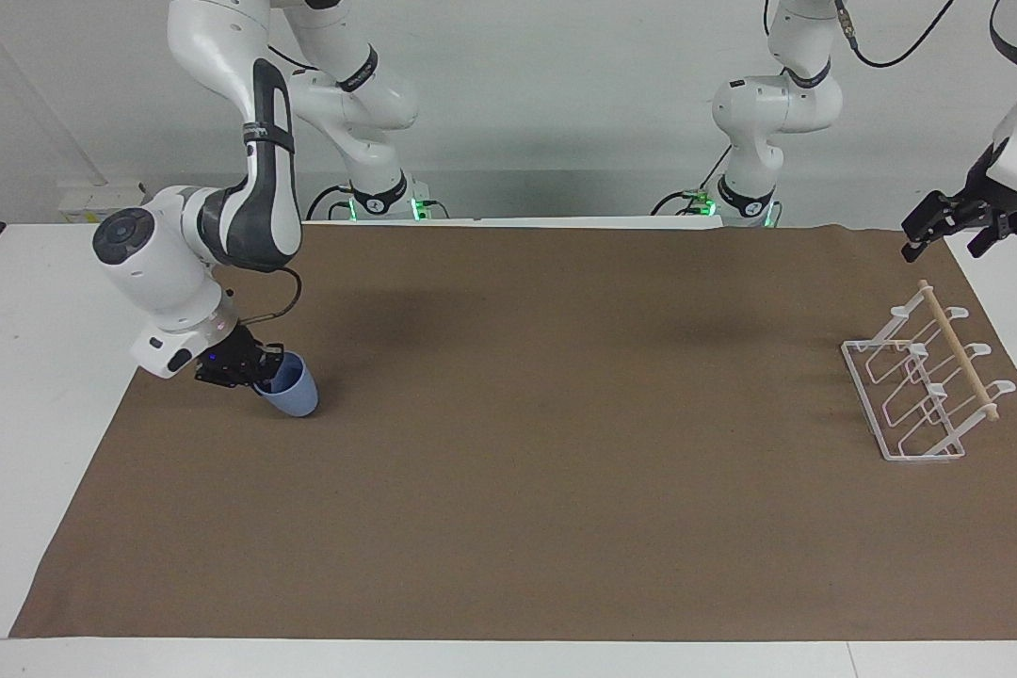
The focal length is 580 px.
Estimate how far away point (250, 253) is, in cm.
68.8
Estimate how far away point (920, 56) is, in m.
1.61
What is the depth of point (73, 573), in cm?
81.2
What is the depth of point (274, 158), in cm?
70.2
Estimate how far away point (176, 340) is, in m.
0.72
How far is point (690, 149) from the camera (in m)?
1.84
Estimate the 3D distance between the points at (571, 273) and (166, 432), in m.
0.76
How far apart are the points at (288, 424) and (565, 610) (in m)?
0.54
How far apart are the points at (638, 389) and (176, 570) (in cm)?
75.2
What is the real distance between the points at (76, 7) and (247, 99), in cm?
121.0
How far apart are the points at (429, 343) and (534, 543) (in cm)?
41.3
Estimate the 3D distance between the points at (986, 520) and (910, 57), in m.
1.31
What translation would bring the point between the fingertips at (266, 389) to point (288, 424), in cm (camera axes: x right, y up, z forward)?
1.9, -6.1, 3.6
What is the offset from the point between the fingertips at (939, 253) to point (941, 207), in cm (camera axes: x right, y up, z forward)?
-6.1, 3.7, -9.5
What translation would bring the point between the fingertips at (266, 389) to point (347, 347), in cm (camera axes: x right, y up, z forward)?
8.5, 6.6, 12.8
